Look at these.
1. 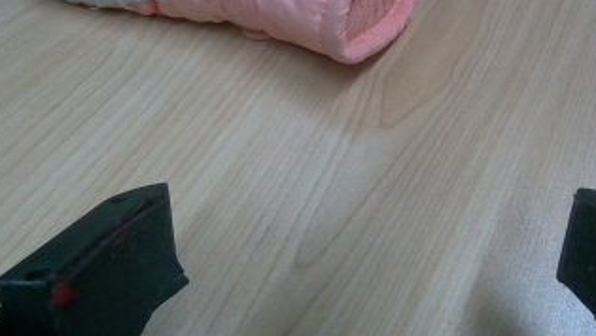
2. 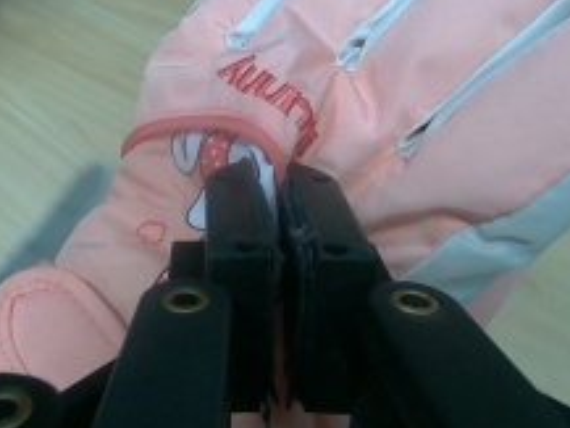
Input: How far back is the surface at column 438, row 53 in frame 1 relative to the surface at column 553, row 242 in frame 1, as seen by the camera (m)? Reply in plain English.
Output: Subtracting the depth of the surface at column 553, row 242 in frame 1 from that of the surface at column 438, row 53 in frame 1 gives 0.048 metres.
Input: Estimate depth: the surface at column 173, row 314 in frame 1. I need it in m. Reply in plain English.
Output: The camera is separated from the surface at column 173, row 314 in frame 1 by 0.121 metres.
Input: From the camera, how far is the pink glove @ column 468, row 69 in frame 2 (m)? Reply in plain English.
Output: The pink glove @ column 468, row 69 in frame 2 sits 0.118 metres from the camera.
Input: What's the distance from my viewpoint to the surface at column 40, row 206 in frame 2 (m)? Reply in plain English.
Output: The distance between the lens and the surface at column 40, row 206 in frame 2 is 0.310 metres.
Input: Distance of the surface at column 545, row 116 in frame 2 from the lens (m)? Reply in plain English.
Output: The surface at column 545, row 116 in frame 2 sits 0.107 metres from the camera.
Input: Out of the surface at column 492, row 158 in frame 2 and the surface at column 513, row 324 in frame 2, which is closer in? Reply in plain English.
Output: When the surface at column 492, row 158 in frame 2 and the surface at column 513, row 324 in frame 2 are compared by distance to the camera, the closer is the surface at column 492, row 158 in frame 2.
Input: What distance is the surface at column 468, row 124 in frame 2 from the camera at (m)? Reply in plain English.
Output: Measured from the camera, the surface at column 468, row 124 in frame 2 is 0.114 metres away.
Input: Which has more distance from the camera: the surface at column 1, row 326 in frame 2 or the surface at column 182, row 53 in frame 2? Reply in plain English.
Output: In terms of distance to the camera, between the surface at column 182, row 53 in frame 2 and the surface at column 1, row 326 in frame 2 the larger belongs to the surface at column 182, row 53 in frame 2.
